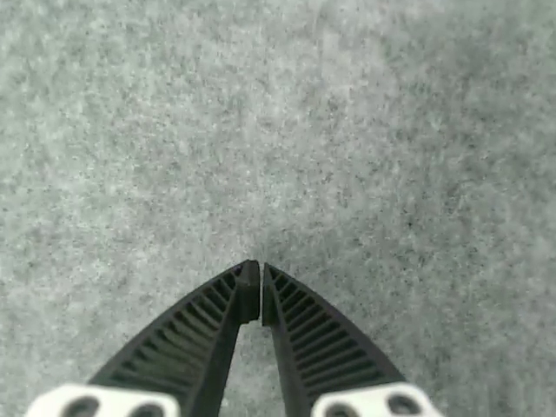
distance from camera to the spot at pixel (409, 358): 5.1 inches
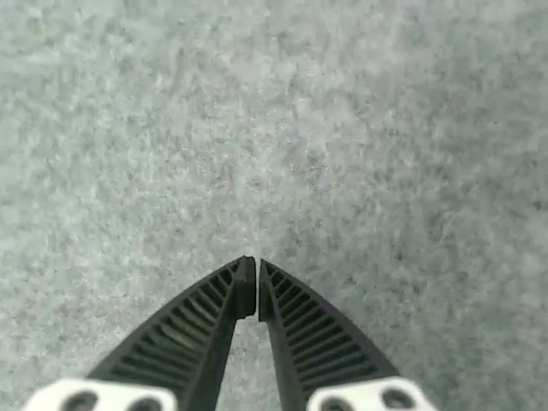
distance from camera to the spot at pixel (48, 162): 6.4 inches
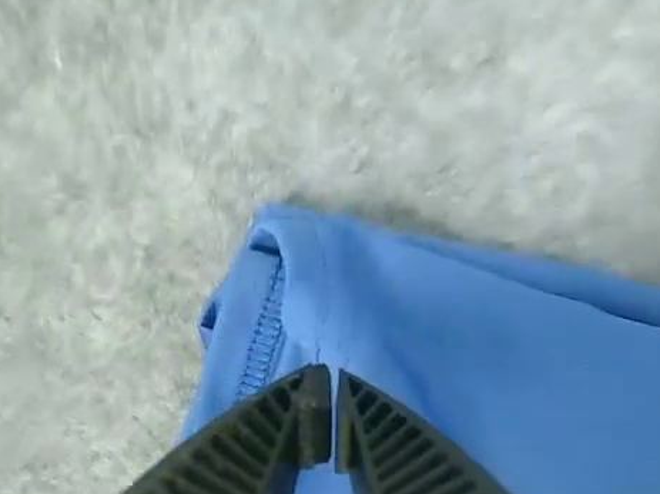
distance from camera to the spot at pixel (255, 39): 7.0 inches
